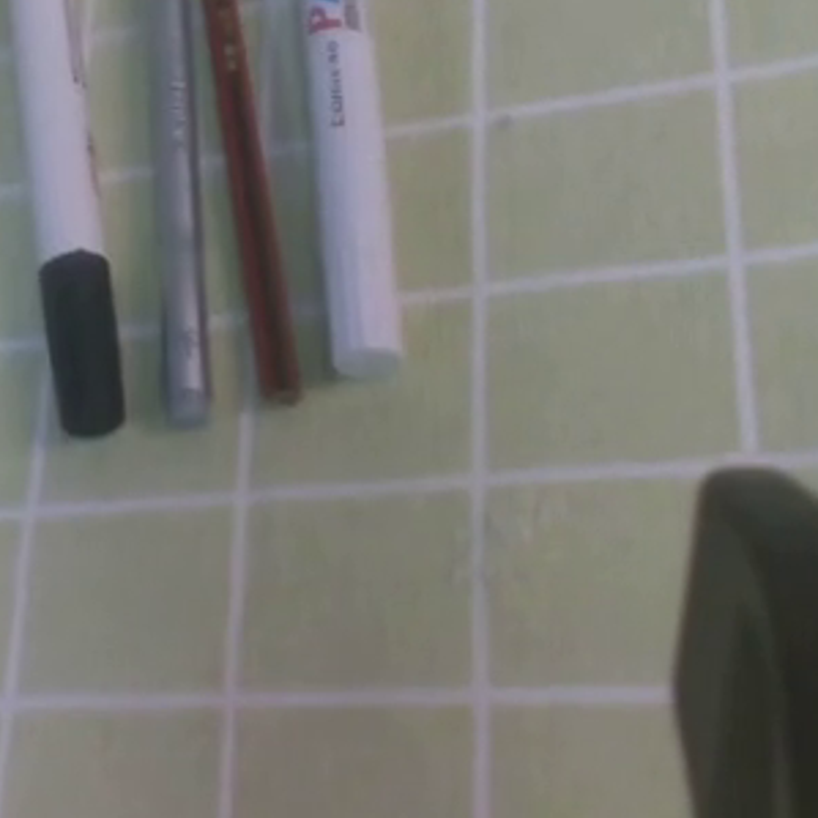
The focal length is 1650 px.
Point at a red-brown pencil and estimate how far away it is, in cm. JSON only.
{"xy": [233, 83], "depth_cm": 37.1}
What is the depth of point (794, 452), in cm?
29.1
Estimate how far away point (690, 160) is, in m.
0.32
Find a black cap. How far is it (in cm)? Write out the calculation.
Location: (75, 277)
Edges: (71, 253), (95, 435)
Apparent size = √((95 − 71)² + (435 − 253)²) = 184 px
Real size ≈ 4.0 cm
Distance from the camera = focal length × real size ÷ apparent size = 1650 × 4.0 ÷ 184 = 35.9 cm
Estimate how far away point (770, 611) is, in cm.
9.5
